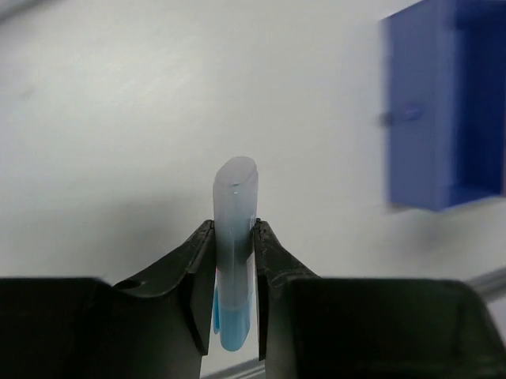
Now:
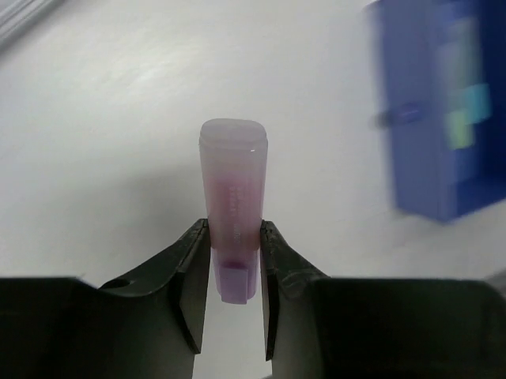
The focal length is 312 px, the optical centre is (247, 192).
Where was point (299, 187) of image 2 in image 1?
[310, 169]
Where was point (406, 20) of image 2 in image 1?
[413, 33]
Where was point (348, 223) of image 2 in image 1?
[349, 211]
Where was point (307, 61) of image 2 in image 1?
[328, 57]
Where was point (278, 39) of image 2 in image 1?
[306, 33]
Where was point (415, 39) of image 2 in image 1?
[420, 48]
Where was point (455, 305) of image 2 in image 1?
on the gripper
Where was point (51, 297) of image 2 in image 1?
on the gripper
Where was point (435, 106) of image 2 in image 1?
[434, 106]
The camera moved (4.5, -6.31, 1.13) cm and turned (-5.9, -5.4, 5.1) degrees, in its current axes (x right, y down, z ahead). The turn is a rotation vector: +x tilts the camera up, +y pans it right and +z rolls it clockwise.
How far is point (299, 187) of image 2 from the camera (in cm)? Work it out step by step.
In image 1: (310, 169)
Lens distortion: small
Without the rotation = (310, 169) rotated by (5.9, 5.4, -5.1) degrees = (339, 128)
Shift in y = 128 - 187 = -59 px
Pixels from centre = 128 - 192 = -64 px
Depth = (focal length × move down - pixels from centre × move ahead) / shift = (312 × (-6.31) - (-64) × 1.13) / (-59) = (-1968.72 - (-72.32)) / (-59) = -1896.4 / (-59) = 32.1 cm
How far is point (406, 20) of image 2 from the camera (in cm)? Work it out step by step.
In image 1: (413, 33)
Lens distortion: small
Without the rotation = (413, 33) rotated by (5.9, 5.4, -5.1) degrees = (447, -39)
Shift in y = -39 - 20 = -59 px
Pixels from centre = -39 - 192 = -231 px
Depth = (focal length × move down - pixels from centre × move ahead) / shift = (312 × (-6.31) - (-231) × 1.13) / (-59) = (-1968.72 - (-261.03)) / (-59) = -1707.69 / (-59) = 28.9 cm
